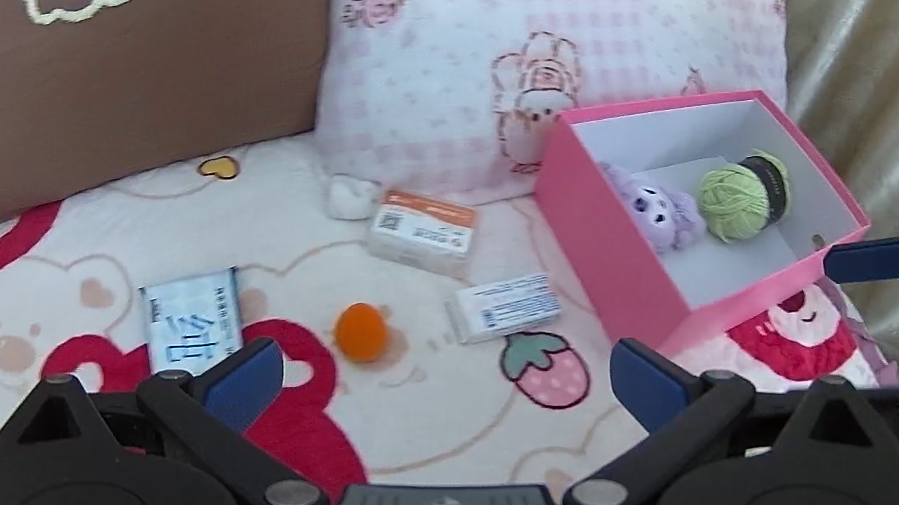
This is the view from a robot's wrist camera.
Reading the objects left to right like words in a sentence, does the lilac plush come before or after the bright orange ball near (361, 332)?
A: after
B: before
Answer: A
If this image had been mistakenly mirrored left-to-right, on which side of the bright orange ball near (361, 332) would the lilac plush appear, right or left?
A: right
B: left
Answer: B
Cropping in from just one edge, from which edge, bottom or top, would the bright orange ball near (361, 332) survive longer than the lilac plush?
A: top
B: bottom
Answer: A
Cropping slivers off the image's upper edge, which object is lost sooner, the lilac plush or the bright orange ball near (361, 332)?
A: the bright orange ball
B: the lilac plush
Answer: B
